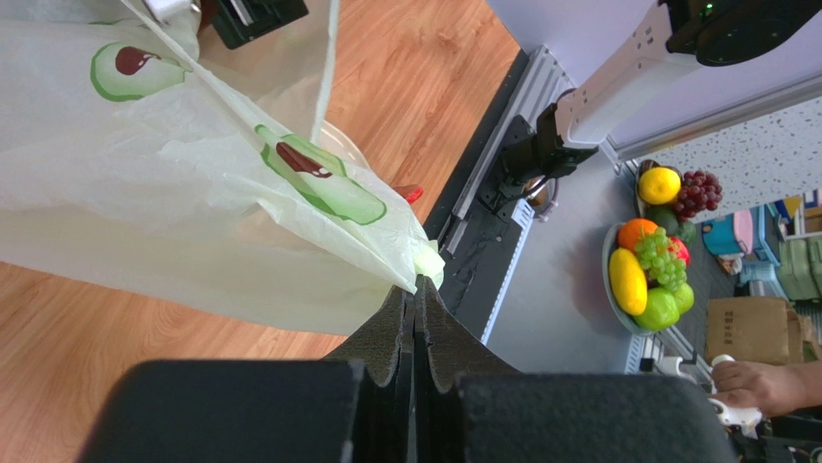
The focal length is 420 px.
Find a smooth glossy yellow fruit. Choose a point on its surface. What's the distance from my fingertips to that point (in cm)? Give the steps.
Where the fingertips would meet: pixel (414, 288), depth ≈ 14.9 cm
Smooth glossy yellow fruit: pixel (660, 184), depth ≈ 85.6 cm
Ahead = object depth − fingertip depth = 85.6 − 14.9 = 70.7 cm
Right of the fingertips ≈ 50.4 cm
Down from the fingertips ≈ -12.5 cm
Total distance = √(ahead² + right² + down²) = √(70.7² + 50.4² + (-12.5)²) = 87.7 cm
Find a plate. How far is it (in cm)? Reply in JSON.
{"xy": [609, 246], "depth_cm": 77.5}
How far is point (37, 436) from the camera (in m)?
0.296
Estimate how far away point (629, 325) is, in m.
0.752
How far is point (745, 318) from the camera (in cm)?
280.9
